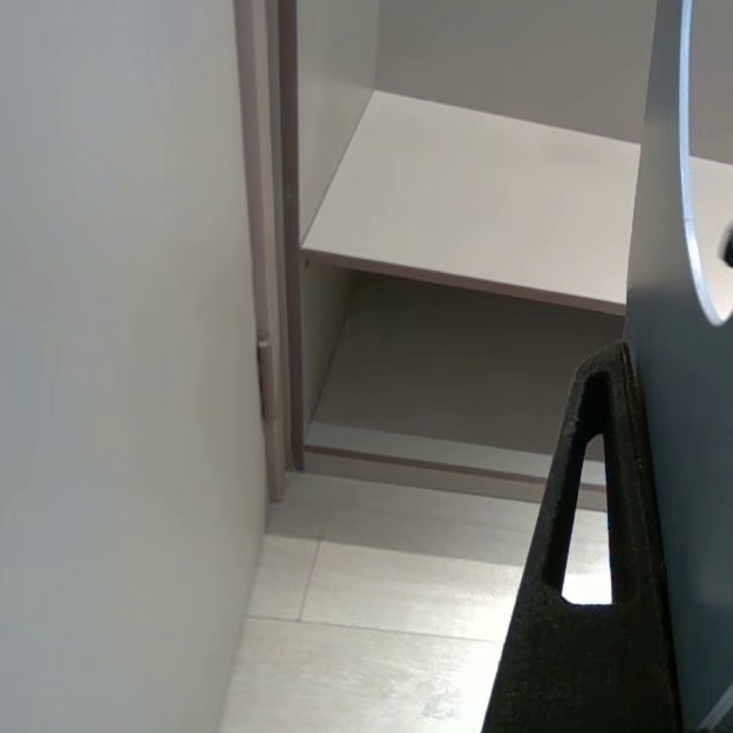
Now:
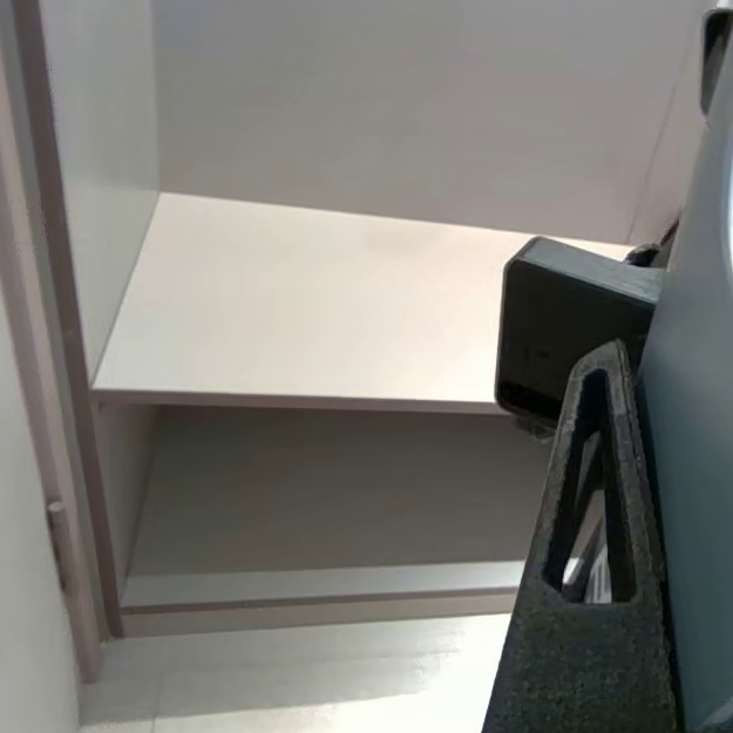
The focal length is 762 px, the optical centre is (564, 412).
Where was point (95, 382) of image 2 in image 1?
[304, 243]
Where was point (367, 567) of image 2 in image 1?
[510, 449]
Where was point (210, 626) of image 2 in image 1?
[373, 476]
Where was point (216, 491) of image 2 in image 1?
[391, 364]
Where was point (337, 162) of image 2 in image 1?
[531, 72]
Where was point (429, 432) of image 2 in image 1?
[585, 340]
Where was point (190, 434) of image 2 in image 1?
[376, 312]
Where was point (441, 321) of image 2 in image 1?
[606, 230]
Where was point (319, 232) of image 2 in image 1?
[507, 138]
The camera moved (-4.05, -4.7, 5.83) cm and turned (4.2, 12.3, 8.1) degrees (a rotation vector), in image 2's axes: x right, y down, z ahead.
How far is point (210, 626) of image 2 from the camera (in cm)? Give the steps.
Same point in image 1: (373, 476)
Lens distortion: small
With the camera's turn undone = (373, 476) rotated by (-4.2, -12.3, -8.1) degrees = (200, 581)
Disparity in y = 581 − 626 = -45 px
Pixels from centre = 581 − 412 = 169 px
Depth = (focal length × move down − pixels from centre × move ahead) / disparity = (762 × (-4.7) − 169 × 5.83) / (-45) = (-3581.4 − 985.27) / (-45) = -4566.67 / (-45) = 101.5 cm
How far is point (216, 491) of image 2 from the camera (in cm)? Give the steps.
Same point in image 1: (391, 364)
Lens distortion: small
With the camera's turn undone = (391, 364) rotated by (-4.2, -12.3, -8.1) degrees = (206, 457)
Disparity in y = 457 − 491 = -34 px
Pixels from centre = 457 − 412 = 45 px
Depth = (focal length × move down − pixels from centre × move ahead) / disparity = (762 × (-4.7) − 45 × 5.83) / (-34) = (-3581.4 − 262.35) / (-34) = -3843.75 / (-34) = 113.1 cm
